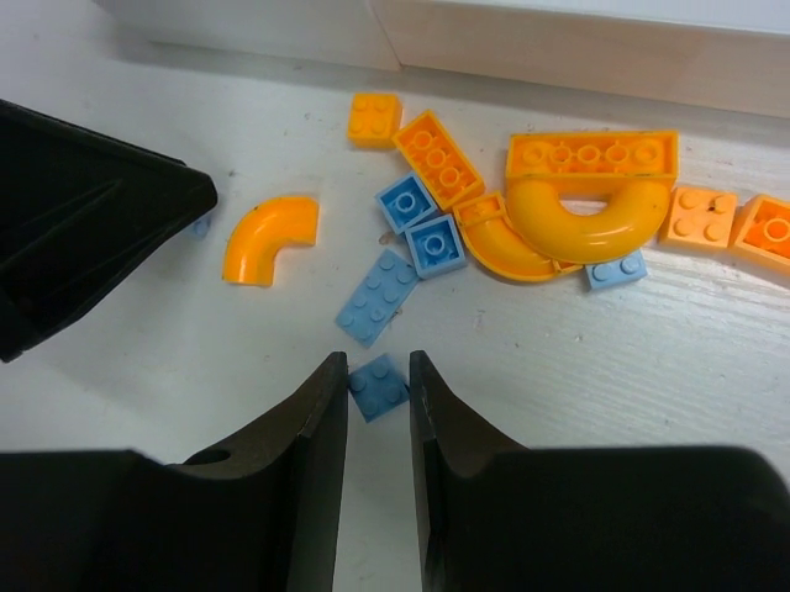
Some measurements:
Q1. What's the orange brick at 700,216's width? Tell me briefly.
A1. The orange brick at 700,216 is roughly 1.7 centimetres across.

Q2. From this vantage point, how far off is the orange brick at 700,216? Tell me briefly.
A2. The orange brick at 700,216 lies at roughly 13.8 centimetres from the camera.

